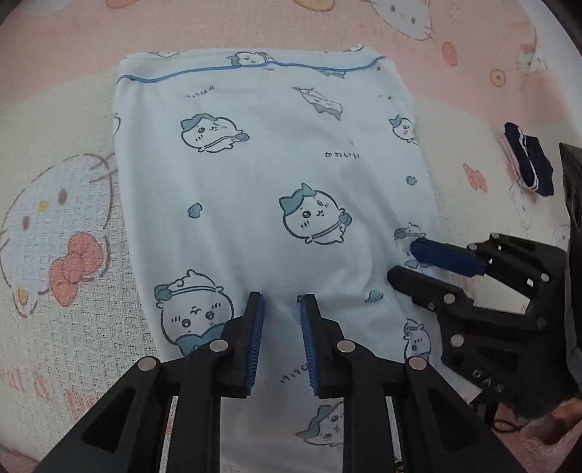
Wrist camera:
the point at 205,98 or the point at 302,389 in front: the point at 302,389
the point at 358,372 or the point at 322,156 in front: the point at 358,372
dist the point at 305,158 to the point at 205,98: 8.4cm
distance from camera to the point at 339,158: 14.9cm
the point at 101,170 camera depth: 11.0cm
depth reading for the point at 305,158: 14.3cm
